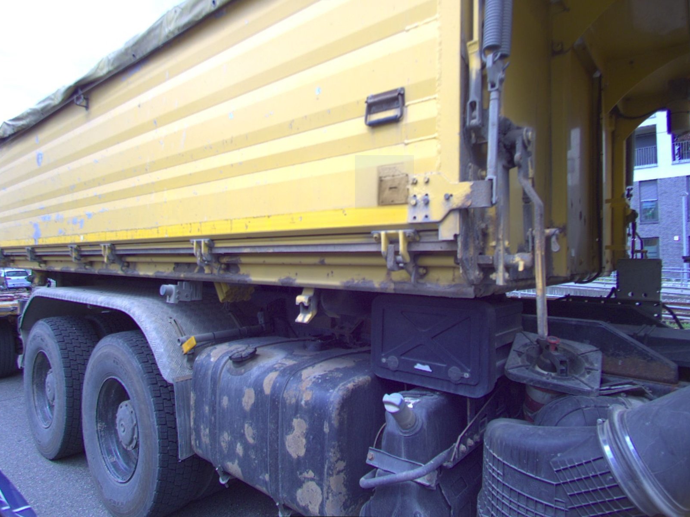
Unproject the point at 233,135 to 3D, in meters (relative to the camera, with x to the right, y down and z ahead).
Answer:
(-0.42, -0.45, 1.60)

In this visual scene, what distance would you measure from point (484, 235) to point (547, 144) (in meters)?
0.41

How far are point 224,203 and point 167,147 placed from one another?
33 centimetres

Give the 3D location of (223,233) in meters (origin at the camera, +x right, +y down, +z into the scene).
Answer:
(-0.52, -0.11, 1.81)

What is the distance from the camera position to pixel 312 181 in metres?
1.78

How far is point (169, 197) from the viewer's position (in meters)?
1.71

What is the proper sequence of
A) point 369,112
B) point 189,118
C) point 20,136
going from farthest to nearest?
point 20,136 → point 189,118 → point 369,112

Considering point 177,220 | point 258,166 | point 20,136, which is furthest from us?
point 20,136

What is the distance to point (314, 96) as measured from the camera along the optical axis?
4.55 feet

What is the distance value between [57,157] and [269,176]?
1.91 metres

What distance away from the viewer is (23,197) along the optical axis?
3.32m

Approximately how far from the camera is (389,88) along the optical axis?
3.75ft

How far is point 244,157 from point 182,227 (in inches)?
25.9

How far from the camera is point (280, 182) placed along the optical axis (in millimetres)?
1872

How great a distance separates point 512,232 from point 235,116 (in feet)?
3.42

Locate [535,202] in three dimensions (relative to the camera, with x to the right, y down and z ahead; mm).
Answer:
(546, -158, 1263)

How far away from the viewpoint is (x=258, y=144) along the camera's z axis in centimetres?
184

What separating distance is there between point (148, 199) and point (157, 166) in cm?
27

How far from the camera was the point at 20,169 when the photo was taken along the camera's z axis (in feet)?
11.0

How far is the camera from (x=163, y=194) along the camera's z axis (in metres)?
1.72

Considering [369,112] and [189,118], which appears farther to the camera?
[189,118]

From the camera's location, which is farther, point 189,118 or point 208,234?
point 208,234

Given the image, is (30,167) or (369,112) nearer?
(369,112)
